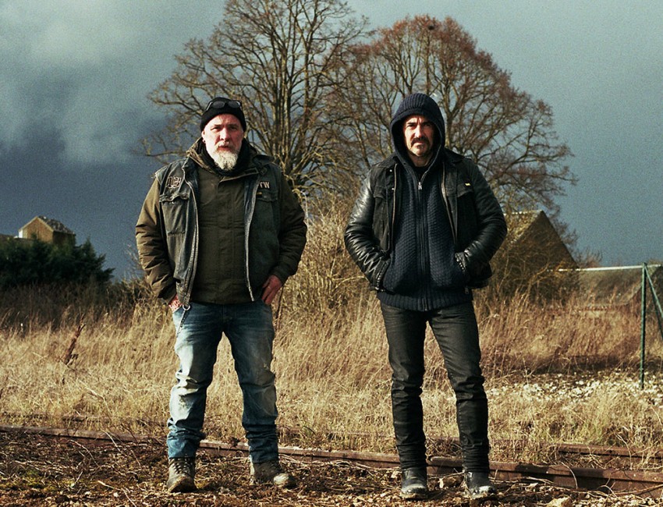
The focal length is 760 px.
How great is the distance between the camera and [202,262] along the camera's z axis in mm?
4605

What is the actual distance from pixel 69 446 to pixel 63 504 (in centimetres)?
200

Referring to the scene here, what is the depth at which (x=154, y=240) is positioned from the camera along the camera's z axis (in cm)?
474

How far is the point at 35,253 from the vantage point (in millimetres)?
23391

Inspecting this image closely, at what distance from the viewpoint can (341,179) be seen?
21.4 metres

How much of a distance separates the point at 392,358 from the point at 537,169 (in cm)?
2271

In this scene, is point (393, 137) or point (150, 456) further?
point (150, 456)

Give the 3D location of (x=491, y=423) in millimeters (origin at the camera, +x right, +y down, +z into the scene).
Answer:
(1343, 1428, 6398)

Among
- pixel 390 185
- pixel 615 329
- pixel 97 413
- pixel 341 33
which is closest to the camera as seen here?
pixel 390 185

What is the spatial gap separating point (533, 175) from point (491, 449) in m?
21.2

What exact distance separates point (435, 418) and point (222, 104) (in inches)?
133

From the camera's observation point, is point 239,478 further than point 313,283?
No

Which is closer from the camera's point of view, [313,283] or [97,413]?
[97,413]

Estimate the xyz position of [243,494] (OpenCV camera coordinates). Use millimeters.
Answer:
(-523, 1435, 4555)

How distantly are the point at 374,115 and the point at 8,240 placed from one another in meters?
12.2

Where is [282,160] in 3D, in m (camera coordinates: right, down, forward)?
(-1.49, -2.85, 23.34)

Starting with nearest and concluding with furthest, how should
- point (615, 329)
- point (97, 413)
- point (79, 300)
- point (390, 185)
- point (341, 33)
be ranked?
point (390, 185), point (97, 413), point (615, 329), point (79, 300), point (341, 33)

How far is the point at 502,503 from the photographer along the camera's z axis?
14.2ft

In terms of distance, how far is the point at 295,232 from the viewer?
16.1ft

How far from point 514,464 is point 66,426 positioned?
4236mm

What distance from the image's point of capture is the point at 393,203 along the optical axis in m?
4.41

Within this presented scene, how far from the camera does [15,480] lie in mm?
4820

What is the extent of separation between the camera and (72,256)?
79.2 ft
